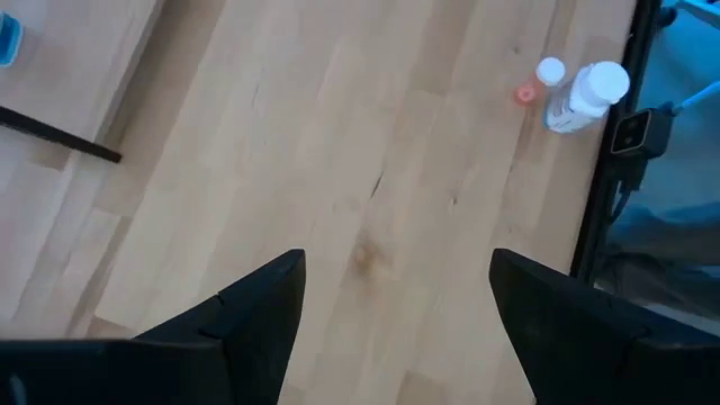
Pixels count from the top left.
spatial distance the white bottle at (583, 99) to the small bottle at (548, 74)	0.042 metres.
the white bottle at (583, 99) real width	0.047 metres.
